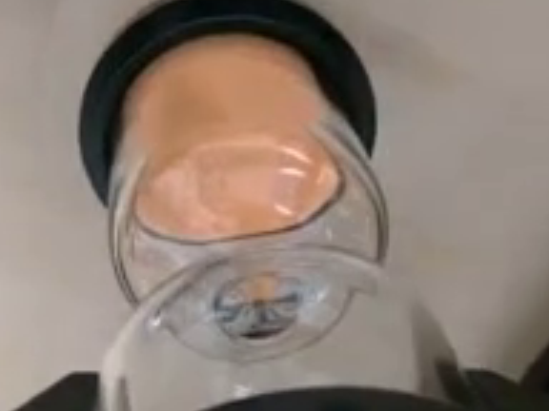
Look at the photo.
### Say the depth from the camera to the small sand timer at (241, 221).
About 11.2 cm

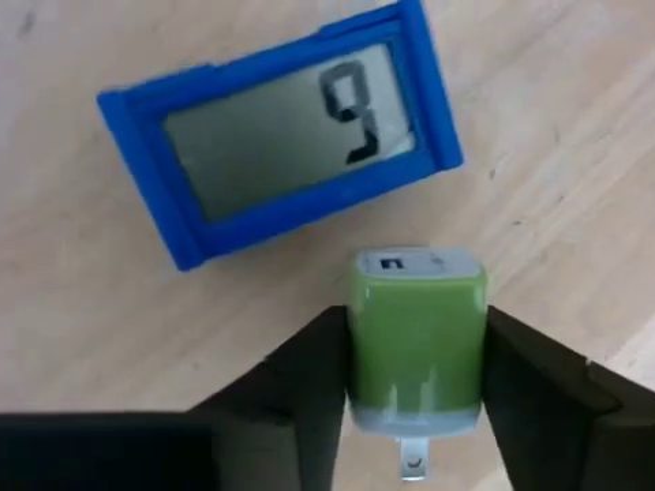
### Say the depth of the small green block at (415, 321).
About 8.7 cm

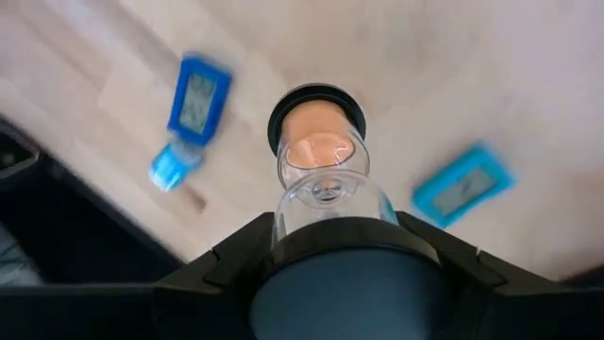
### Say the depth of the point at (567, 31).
About 17.3 cm

